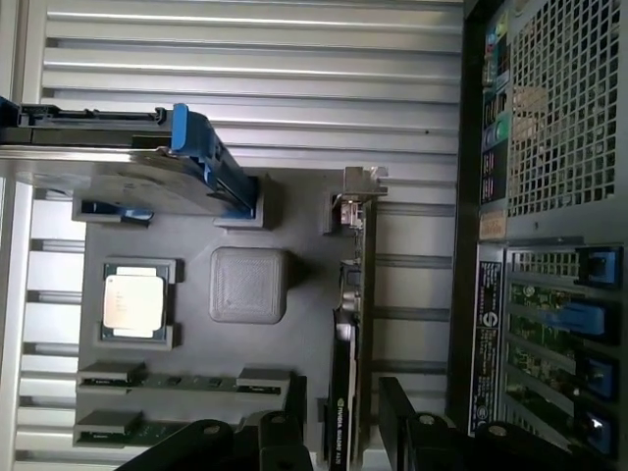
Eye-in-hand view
less depth (the CPU chip at (133, 303) vs the gpu at (348, 325)) ... gpu
the spot at (67, 398) distance to camera (centimeters) ... 29.3
closer: the spot at (298, 435) or the spot at (447, 16) ... spot at (298, 435)
estimated 3D distance, the spot at (298, 435) to the CPU chip at (133, 303) (centimeters) ... 22.2
sensor-to-spot at (107, 400) distance (centimeters) ... 28.2
the spot at (34, 189) depth (from camera) (centimeters) ... 30.1
farther of the spot at (156, 378) and the spot at (602, 74) ... spot at (156, 378)
